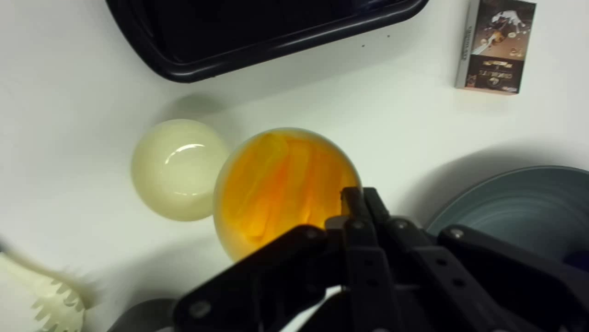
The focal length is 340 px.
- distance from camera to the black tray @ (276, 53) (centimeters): 26.0
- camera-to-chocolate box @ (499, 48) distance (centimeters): 28.8
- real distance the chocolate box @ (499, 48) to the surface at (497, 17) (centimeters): 2.6
